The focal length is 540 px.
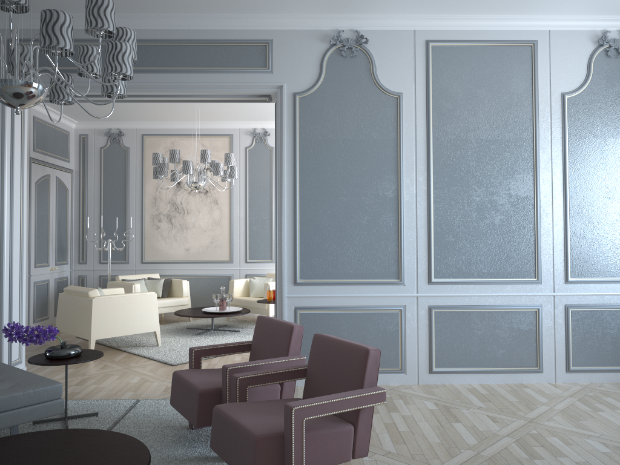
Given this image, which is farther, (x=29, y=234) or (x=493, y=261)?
(x=29, y=234)

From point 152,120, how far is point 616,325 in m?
6.08

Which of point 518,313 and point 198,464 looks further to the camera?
point 518,313

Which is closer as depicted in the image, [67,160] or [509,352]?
[509,352]

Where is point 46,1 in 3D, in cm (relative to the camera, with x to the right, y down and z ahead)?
(-183, -154, 373)

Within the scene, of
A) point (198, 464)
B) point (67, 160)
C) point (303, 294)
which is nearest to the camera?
point (198, 464)

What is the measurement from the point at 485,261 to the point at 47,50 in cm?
319

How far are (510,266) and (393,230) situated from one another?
92cm

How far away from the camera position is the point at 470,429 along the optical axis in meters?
3.05

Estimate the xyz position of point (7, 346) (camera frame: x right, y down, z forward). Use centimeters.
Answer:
(-225, 92, 400)

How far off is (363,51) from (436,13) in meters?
0.59

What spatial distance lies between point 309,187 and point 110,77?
1.91 metres

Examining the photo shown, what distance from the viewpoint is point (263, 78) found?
13.2 feet

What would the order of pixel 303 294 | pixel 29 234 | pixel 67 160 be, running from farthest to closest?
pixel 67 160, pixel 29 234, pixel 303 294

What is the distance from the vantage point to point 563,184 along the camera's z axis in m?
4.04

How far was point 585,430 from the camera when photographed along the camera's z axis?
3.02 meters

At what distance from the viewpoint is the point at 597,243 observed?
4.04 m

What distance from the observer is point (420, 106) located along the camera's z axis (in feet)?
13.3

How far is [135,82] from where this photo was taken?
4.01 metres

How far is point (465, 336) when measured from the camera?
4.00 meters

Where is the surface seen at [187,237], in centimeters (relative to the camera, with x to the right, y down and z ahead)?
(-173, 20, 761)

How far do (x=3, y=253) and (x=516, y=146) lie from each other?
12.8 feet

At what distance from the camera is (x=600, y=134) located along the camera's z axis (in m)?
4.07
